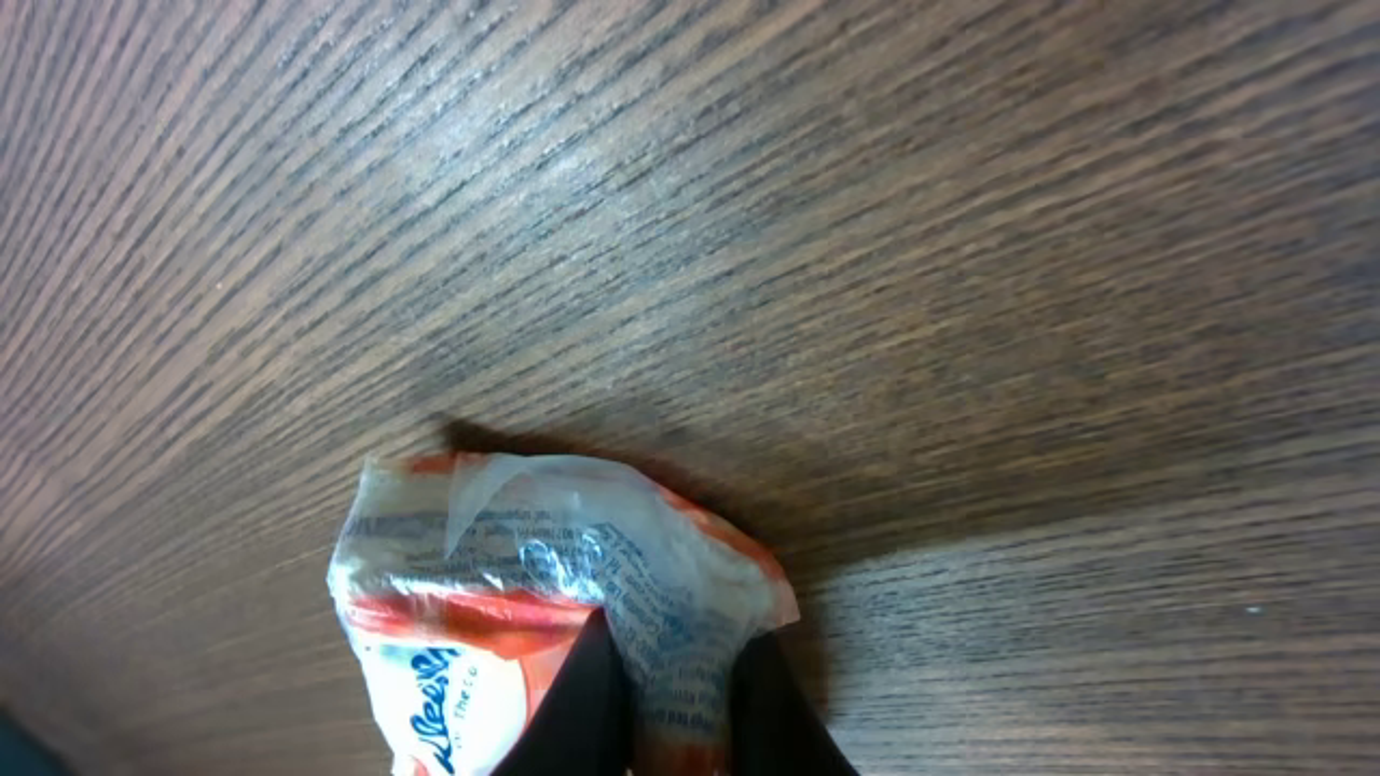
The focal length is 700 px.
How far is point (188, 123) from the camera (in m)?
0.100
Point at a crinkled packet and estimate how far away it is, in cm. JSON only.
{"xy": [497, 546], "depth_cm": 9.4}
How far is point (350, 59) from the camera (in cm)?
8.4
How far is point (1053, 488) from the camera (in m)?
0.078
